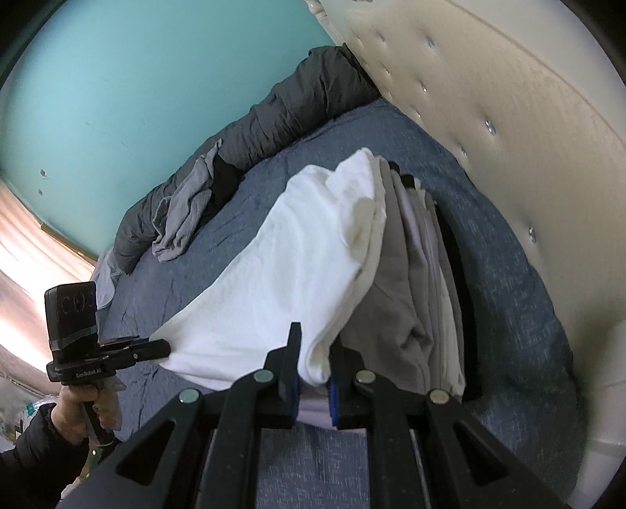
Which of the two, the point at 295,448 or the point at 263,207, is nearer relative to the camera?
the point at 295,448

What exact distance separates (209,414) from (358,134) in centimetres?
68.7

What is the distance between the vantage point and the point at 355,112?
2.128 feet

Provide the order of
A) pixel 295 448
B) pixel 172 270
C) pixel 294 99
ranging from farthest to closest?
pixel 172 270, pixel 294 99, pixel 295 448

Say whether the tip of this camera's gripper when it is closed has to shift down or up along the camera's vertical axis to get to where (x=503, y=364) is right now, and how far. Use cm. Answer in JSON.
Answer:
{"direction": "down", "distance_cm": 6.9}

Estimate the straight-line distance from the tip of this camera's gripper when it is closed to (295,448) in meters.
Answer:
0.274

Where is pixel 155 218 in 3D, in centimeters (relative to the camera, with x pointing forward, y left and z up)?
(94.3, 74.0, 23.4)

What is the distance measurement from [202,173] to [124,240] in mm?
769

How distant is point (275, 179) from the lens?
0.743m

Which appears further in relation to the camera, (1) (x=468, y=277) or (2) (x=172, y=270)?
(2) (x=172, y=270)

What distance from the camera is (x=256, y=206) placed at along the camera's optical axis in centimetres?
71.5

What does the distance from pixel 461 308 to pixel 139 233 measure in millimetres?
1482

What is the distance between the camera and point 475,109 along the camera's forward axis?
192mm

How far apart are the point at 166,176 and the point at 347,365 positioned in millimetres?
1525

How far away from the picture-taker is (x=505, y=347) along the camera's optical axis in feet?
0.638

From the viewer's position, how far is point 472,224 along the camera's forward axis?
0.290m

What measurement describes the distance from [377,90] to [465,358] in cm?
76.2

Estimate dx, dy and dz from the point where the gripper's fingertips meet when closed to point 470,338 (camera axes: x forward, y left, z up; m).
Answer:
(0.095, -0.178, -0.043)

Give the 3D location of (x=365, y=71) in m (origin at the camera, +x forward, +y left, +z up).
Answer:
(0.564, -0.166, 0.626)

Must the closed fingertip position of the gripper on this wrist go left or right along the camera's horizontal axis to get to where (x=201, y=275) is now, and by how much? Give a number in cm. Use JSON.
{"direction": "left", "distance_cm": 34.3}

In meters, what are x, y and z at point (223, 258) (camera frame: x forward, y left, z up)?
(0.660, 0.255, 0.029)

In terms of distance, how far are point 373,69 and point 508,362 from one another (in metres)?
0.728

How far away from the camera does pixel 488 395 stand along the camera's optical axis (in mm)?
181

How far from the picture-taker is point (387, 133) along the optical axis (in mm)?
516

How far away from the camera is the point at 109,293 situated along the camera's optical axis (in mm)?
1262

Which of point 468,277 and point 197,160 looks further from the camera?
point 197,160

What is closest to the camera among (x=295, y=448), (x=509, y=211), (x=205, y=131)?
(x=509, y=211)
